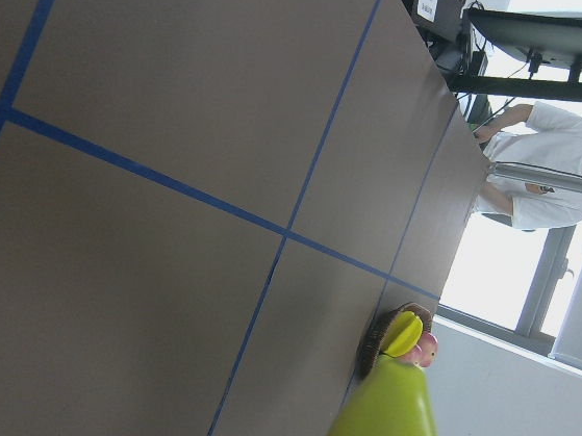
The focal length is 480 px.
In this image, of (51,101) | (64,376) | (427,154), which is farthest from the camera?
(427,154)

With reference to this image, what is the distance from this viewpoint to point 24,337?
0.406 m

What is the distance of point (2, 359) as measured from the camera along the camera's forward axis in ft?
1.296

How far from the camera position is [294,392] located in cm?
80.3

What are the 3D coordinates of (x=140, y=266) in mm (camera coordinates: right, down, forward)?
(-151, 49, 483)

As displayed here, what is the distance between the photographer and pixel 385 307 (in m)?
1.019

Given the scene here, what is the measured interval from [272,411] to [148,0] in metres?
0.612

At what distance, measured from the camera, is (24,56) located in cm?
35.0

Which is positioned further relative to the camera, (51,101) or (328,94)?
(328,94)

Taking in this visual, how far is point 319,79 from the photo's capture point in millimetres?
632

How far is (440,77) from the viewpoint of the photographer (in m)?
0.930

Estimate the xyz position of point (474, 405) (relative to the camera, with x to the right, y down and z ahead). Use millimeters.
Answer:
(821, 841, 2163)

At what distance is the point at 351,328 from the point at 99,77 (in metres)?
0.667

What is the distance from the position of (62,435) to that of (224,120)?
1.159ft

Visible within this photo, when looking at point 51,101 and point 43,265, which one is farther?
point 43,265

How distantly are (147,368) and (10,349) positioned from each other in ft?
0.521

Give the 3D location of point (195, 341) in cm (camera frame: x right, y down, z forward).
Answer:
(-11.4, 14.8, 57.6)

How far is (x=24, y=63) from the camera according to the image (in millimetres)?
352

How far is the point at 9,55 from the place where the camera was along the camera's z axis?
1.123ft

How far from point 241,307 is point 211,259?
0.101 meters

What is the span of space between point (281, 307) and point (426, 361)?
524 mm

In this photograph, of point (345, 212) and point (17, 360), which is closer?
point (17, 360)

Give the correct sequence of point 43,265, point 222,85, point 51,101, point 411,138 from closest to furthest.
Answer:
point 51,101, point 43,265, point 222,85, point 411,138
